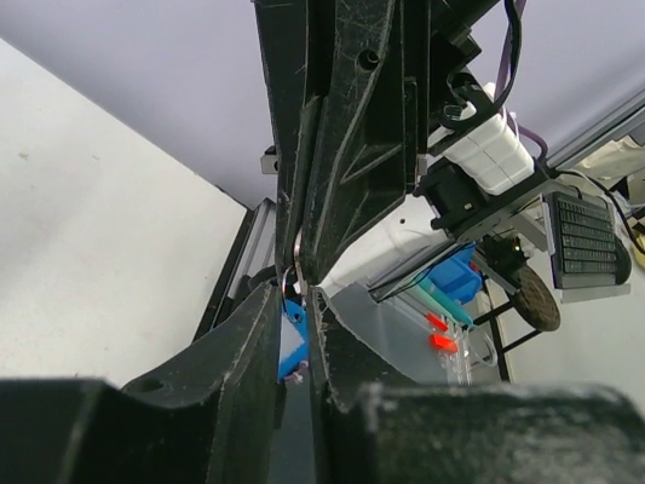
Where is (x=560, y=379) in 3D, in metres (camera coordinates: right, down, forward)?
(1.250, 0.720, 2.522)

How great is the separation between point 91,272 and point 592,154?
75.4 centimetres

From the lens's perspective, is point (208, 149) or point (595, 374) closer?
point (208, 149)

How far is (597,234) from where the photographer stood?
0.83 meters

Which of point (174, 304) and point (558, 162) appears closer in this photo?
point (174, 304)

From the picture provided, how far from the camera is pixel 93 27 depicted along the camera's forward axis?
0.74 m

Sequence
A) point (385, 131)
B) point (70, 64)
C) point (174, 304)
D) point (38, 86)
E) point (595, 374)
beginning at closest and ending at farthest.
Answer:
point (385, 131) < point (174, 304) < point (38, 86) < point (70, 64) < point (595, 374)

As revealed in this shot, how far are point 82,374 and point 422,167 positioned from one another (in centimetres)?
47.2

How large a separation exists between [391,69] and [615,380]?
103.95 inches

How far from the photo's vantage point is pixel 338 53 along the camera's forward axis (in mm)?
174

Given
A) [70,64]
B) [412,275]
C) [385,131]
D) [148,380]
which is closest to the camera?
[148,380]

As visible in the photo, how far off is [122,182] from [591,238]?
2.514 ft

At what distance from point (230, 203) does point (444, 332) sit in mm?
560

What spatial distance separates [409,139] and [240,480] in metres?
0.17

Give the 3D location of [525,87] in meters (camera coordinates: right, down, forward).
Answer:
(0.306, -0.233, 0.721)

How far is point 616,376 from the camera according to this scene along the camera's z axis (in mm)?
2319

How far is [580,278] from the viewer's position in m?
0.76

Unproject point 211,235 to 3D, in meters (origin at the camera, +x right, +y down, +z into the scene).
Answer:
(-0.183, -0.011, 0.778)

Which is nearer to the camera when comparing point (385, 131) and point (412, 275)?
point (385, 131)

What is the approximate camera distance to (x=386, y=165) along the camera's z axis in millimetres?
209

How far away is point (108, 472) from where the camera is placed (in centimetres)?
3.4

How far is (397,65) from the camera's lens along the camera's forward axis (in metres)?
0.19

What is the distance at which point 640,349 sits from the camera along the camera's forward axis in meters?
2.30
